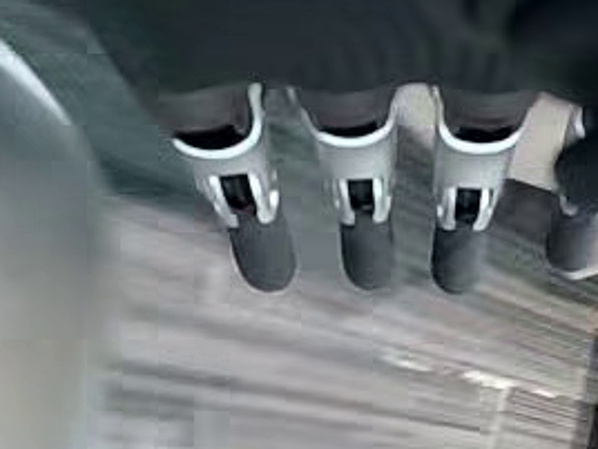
<question>What is the depth value of the spot at <364, 336>, in inches?</question>
<answer>about 31.7 inches</answer>
<question>Tell me which of the spot at <304, 316> and the spot at <465, 253> sits nearer to the lens.</question>
<answer>the spot at <465, 253></answer>
<question>camera to the spot at <570, 436> distance pls
(in inches)</question>
<answer>about 37.8 inches</answer>
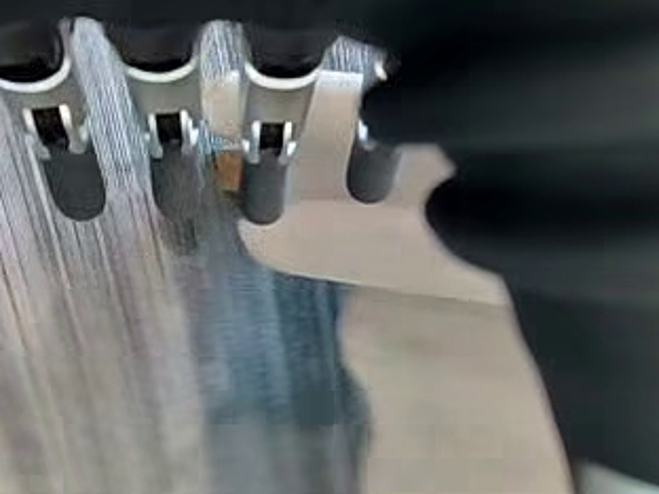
<question>What is the depth value of the spot at <157, 353>, in inches?</question>
<answer>about 26.2 inches</answer>
<question>Tell me which of the spot at <391, 117> and the spot at <189, 414> sits nearer to the lens.</question>
<answer>the spot at <391, 117></answer>
<question>camera to the spot at <326, 355> distance pls
(in inches)</question>
<answer>about 30.2 inches</answer>
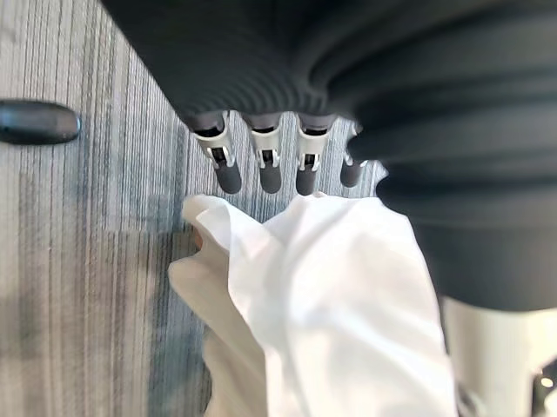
<question>What is the depth value of the spot at <240, 170>, in inches?</question>
<answer>about 23.7 inches</answer>
<question>Tell me which of the spot at <17, 117> and the spot at <478, 135> sits nearer to the lens.</question>
<answer>the spot at <478, 135></answer>
<question>camera to the spot at <103, 221> distance pls
(in inches)</question>
<answer>about 19.3 inches</answer>
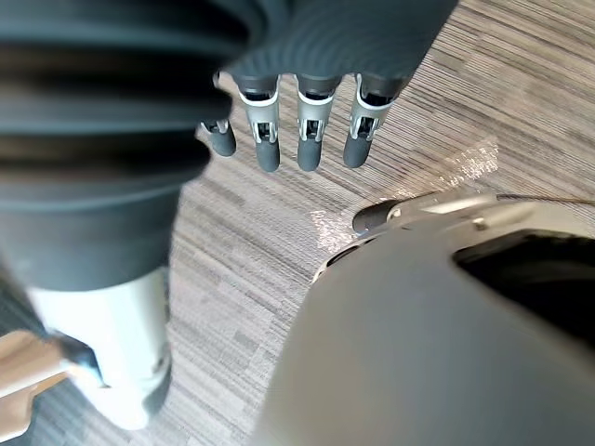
<question>What is the depth value of the spot at <578, 358>, in inches?</question>
<answer>about 3.9 inches</answer>
<question>Tell me which of the spot at <373, 53> and the spot at <128, 385> sits nearer to the lens.</question>
<answer>the spot at <373, 53></answer>
<question>camera to the spot at <313, 116> distance pls
(in inches)</question>
<answer>about 5.3 inches</answer>
